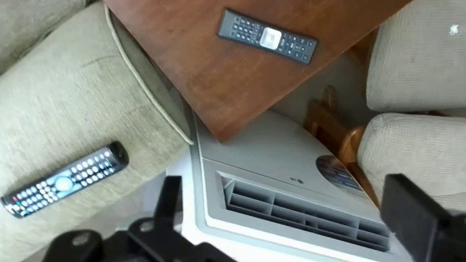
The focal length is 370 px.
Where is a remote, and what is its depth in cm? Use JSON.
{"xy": [97, 166], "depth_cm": 58.8}
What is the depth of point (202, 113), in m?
0.766
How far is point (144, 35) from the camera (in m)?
0.685
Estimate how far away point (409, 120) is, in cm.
104.0
